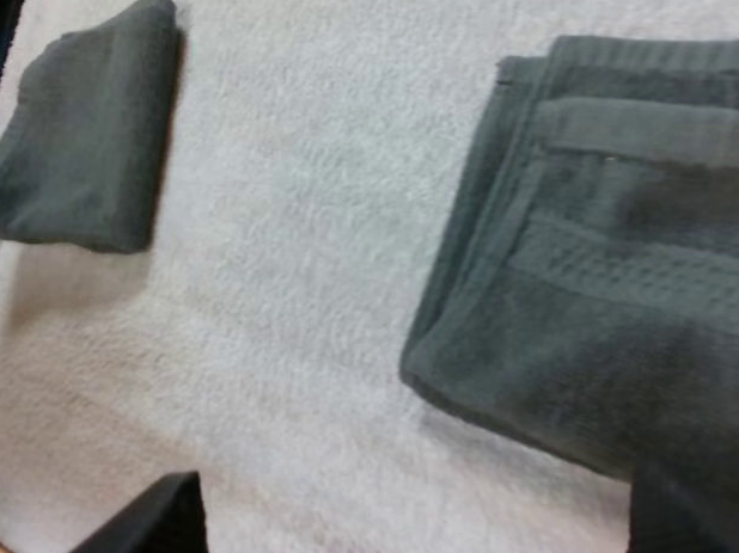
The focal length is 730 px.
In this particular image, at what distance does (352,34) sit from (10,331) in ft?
1.069

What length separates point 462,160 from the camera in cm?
32.6

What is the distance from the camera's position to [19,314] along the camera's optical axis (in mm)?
514

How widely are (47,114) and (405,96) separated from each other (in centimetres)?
25.2

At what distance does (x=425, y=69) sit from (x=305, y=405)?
0.170m

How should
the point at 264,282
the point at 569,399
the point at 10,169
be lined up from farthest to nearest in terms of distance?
the point at 10,169 → the point at 264,282 → the point at 569,399

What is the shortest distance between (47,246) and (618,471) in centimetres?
41.1

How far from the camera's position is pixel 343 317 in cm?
34.8

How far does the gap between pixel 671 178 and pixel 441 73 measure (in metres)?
0.121

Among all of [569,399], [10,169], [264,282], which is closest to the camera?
[569,399]

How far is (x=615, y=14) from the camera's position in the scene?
290 mm

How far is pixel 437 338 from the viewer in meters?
0.294

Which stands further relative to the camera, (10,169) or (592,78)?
(10,169)

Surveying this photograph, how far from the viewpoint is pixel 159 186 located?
446 mm

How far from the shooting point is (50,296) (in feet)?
1.623

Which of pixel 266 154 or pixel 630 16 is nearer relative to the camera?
pixel 630 16

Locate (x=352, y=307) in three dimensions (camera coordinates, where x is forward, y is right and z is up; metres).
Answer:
(0.346, -0.008, -0.015)

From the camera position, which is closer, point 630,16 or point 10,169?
point 630,16

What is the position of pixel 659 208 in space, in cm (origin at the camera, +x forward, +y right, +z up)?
(26.3, 10.4, 2.5)

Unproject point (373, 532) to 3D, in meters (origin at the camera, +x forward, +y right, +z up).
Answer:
(0.320, 0.002, -0.112)

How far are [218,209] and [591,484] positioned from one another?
24.8 centimetres

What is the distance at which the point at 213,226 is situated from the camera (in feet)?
1.354

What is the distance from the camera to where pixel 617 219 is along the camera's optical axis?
0.272 m
